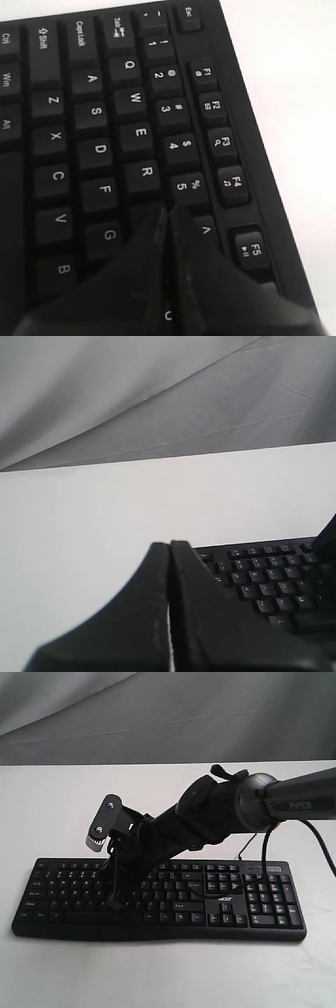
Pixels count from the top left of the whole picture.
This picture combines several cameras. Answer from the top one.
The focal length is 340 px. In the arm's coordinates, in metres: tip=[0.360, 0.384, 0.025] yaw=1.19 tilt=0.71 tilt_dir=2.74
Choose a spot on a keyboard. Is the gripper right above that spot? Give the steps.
Keyboard: pixel (80, 140)
Where the gripper would land: (165, 254)
Error right in the picture ≈ -0.039 m
Error up in the picture ≈ 0.049 m
Picture right, in the arm's axes = (cos(yaw), sin(yaw)) = (cos(1.19), sin(1.19)) = (0.372, 0.928)
Picture up, in the arm's axes = (-sin(yaw), cos(yaw)) = (-0.928, 0.372)
Move = error right * picture right + error up * picture up = -0.039 * (0.372, 0.928) + 0.049 * (-0.928, 0.372) = (-0.060, -0.018) m
New position = tip + move = (0.360, 0.384) + (-0.060, -0.018) = (0.300, 0.366) m
Distance to move = sqrt((-0.060)^2 + (-0.018)^2) = 0.063 m
Lined up (within 0.02 m)? 0.063 >= 0.02, so no
